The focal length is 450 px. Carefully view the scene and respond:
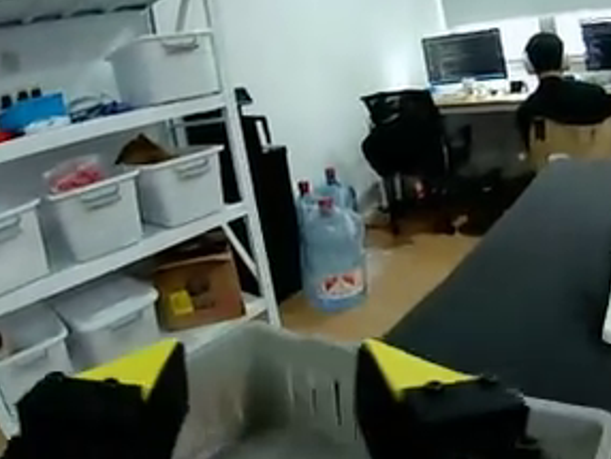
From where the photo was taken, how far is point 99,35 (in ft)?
5.334

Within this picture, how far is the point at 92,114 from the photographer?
55.06 inches

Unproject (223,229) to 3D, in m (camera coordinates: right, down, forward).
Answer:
(-0.349, 0.002, 1.899)

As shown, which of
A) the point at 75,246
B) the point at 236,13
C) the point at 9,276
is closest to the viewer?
the point at 9,276

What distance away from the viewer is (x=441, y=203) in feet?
9.535

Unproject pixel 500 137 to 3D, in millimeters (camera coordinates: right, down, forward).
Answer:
(1355, -596, 2849)

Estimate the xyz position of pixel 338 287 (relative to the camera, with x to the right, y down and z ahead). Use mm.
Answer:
(144, 250, 1937)

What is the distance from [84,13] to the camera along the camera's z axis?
151.9cm

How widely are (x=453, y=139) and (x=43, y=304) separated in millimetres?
2294

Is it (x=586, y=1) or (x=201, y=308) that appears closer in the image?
(x=201, y=308)

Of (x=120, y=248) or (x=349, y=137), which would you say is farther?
(x=349, y=137)

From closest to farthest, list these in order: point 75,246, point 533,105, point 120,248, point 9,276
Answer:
1. point 9,276
2. point 75,246
3. point 120,248
4. point 533,105

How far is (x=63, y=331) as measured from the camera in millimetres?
1273

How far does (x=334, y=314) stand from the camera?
1.943m

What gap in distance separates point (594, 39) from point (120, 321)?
2.948 meters

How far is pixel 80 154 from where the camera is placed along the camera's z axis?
1.630 m

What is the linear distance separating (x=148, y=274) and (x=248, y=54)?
4.242 feet

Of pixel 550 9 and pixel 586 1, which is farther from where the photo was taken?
pixel 550 9

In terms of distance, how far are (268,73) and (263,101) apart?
0.158m

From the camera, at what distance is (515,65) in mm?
2673

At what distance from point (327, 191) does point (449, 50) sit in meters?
1.397

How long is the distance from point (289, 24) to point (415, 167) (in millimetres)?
1081

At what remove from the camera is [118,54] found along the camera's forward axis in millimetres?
1444
